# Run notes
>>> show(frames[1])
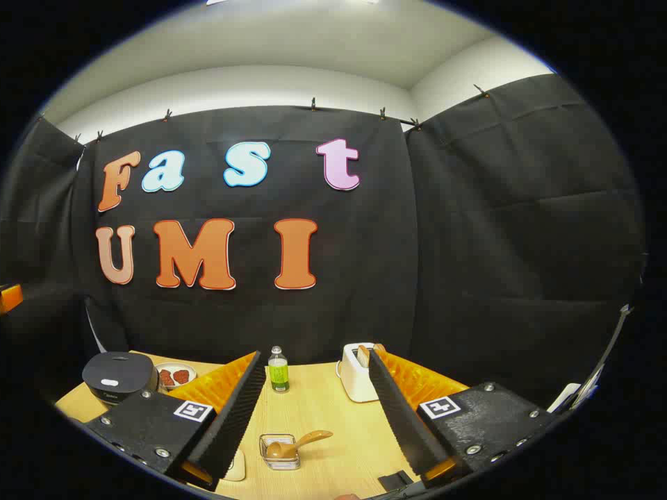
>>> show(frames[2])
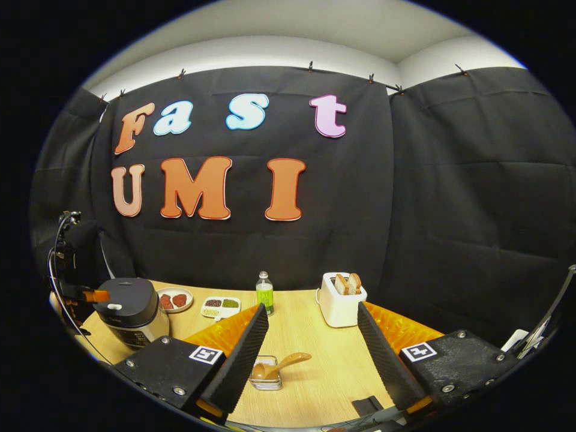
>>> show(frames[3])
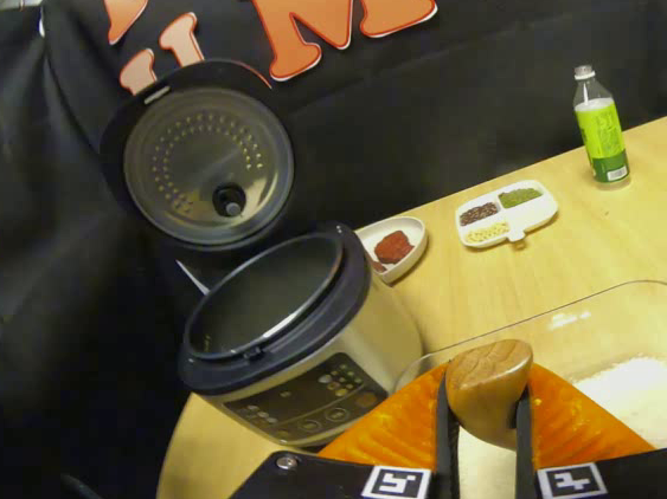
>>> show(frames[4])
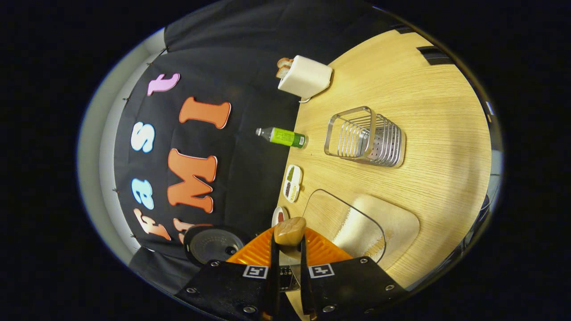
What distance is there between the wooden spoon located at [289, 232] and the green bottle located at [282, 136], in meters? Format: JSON {"answer_m": 0.463}
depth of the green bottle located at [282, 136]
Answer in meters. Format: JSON {"answer_m": 0.530}
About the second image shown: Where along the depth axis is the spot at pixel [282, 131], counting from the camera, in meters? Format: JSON {"answer_m": 0.818}
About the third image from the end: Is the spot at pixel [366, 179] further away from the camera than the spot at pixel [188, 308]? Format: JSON {"answer": true}
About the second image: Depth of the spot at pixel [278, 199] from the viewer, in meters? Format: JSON {"answer_m": 0.866}
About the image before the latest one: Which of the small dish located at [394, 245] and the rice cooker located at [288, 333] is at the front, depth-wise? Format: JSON {"answer": "rice cooker"}
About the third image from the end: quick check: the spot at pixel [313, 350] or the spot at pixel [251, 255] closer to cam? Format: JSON {"answer": "spot at pixel [313, 350]"}
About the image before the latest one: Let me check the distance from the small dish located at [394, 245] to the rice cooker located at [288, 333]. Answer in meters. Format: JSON {"answer_m": 0.422}
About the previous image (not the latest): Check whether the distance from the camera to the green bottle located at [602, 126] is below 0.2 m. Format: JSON {"answer": false}
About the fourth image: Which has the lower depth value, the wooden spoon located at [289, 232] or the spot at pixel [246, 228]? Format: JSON {"answer": "wooden spoon located at [289, 232]"}
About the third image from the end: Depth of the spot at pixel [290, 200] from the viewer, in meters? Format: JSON {"answer_m": 0.872}
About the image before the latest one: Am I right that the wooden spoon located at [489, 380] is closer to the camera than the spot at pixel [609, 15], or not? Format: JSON {"answer": true}
